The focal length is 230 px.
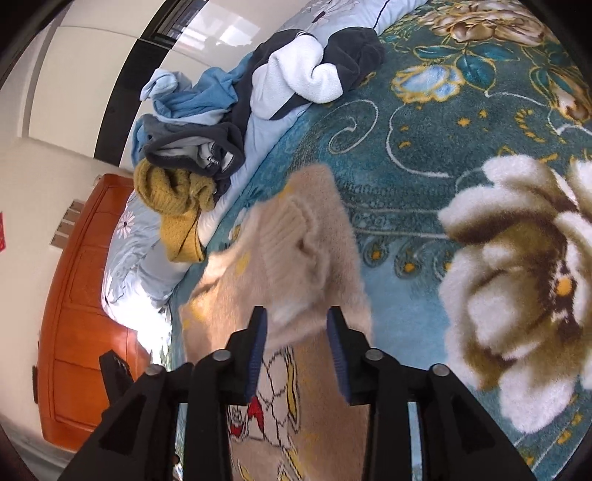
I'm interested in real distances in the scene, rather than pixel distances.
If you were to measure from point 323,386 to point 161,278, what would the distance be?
574 millimetres

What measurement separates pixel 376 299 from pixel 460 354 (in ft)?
0.232

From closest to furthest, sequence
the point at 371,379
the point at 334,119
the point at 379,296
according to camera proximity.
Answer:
the point at 371,379
the point at 379,296
the point at 334,119

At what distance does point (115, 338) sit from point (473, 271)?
46.44 inches

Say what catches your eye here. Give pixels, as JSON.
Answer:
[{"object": "orange wooden panel", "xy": [74, 315]}]

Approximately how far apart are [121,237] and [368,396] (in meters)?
1.076

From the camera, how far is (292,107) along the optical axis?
0.275 metres

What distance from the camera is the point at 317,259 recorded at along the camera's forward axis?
0.629 ft

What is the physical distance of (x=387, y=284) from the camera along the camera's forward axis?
0.145 m

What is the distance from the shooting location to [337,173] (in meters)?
0.213

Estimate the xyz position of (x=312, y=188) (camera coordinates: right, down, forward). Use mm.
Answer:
(18, -68, 228)

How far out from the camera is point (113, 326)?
0.758 metres

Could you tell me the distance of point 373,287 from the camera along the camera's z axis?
0.153 m

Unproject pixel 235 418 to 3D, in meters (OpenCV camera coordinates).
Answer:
(-0.071, 0.195, 0.213)

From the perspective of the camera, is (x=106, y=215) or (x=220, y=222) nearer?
(x=220, y=222)

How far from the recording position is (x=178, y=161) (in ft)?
0.930

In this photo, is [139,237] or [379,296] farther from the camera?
[139,237]

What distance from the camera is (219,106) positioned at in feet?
1.030
